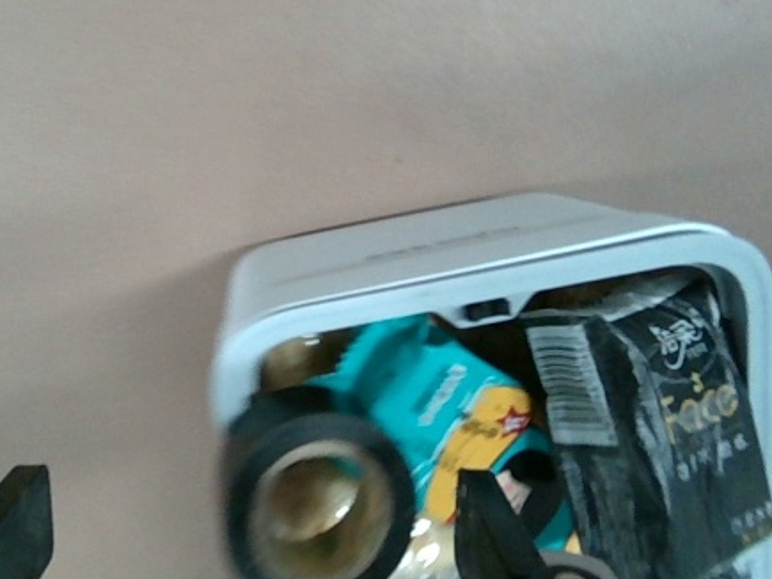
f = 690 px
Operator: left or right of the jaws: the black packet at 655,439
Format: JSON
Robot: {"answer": "right"}
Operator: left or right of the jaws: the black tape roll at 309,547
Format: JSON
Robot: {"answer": "right"}
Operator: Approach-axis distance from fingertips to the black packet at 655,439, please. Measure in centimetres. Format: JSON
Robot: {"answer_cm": 1.1}
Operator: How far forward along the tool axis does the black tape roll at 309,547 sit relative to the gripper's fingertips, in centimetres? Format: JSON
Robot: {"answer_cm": 1.2}
